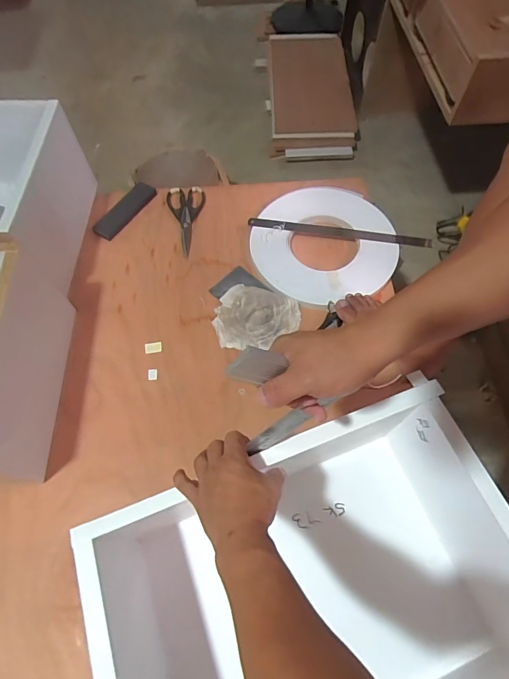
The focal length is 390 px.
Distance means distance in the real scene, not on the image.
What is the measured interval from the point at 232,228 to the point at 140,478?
590 mm

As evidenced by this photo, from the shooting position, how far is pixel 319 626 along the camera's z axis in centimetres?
29.3

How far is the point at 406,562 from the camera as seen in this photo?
0.621m

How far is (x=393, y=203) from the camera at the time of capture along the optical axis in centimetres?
160.7

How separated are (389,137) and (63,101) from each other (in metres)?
1.669

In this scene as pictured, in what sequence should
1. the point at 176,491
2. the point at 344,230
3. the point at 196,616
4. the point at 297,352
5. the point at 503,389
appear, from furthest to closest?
1. the point at 503,389
2. the point at 344,230
3. the point at 196,616
4. the point at 176,491
5. the point at 297,352

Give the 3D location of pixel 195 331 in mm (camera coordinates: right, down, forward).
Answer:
(-127, -16, 844)

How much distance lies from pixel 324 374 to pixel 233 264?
0.635m

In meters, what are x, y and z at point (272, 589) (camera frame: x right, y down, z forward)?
(0.015, 0.202, 0.316)

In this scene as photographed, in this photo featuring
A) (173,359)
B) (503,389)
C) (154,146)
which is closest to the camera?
(173,359)

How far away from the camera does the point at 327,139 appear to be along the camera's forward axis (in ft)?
5.770

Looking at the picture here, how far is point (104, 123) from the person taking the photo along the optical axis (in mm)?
1949

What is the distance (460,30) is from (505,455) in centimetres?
124.4

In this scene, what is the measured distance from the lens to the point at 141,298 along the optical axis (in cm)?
89.0

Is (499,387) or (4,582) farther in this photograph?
(499,387)

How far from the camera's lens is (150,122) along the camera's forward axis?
1.850 m

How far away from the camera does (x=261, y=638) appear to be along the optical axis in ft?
0.949

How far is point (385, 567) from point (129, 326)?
66.2cm

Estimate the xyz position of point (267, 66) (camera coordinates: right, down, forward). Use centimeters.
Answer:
(7.6, -158.2, 226.6)

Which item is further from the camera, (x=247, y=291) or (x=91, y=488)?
(x=247, y=291)

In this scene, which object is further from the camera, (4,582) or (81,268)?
(81,268)

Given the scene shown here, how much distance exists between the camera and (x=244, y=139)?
5.836ft

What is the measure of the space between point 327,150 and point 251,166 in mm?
347
